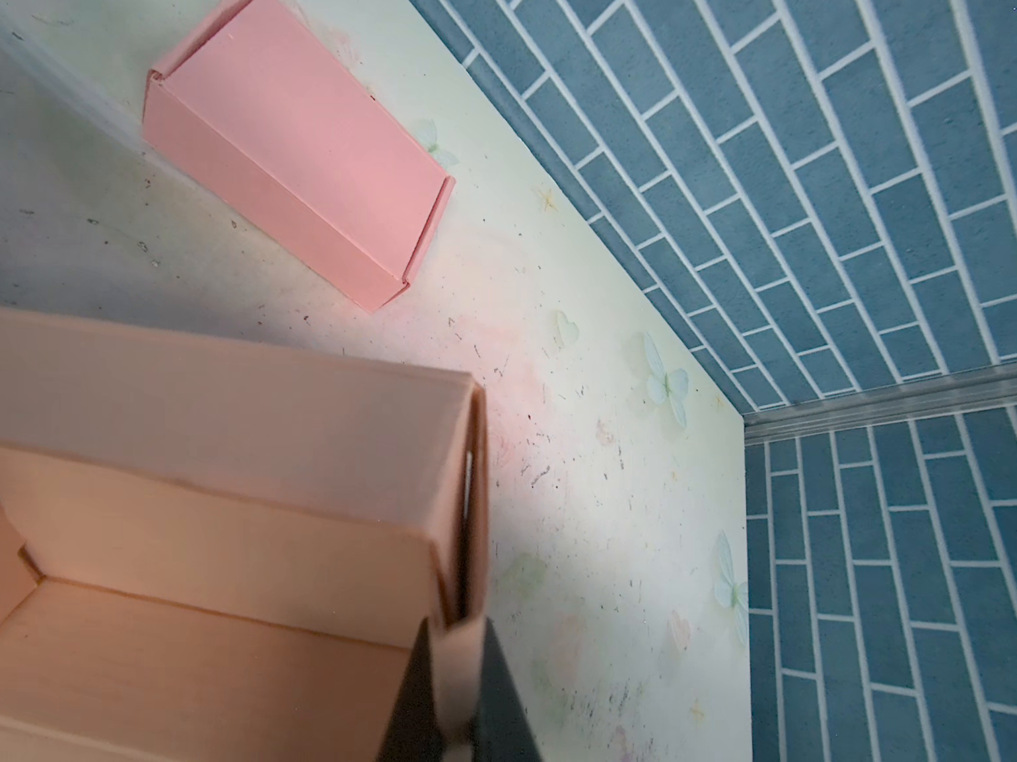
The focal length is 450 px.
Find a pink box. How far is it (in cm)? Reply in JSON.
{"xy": [261, 117], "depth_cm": 23.3}
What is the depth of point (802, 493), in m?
0.632
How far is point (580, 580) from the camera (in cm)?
36.4
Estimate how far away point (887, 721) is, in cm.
45.4
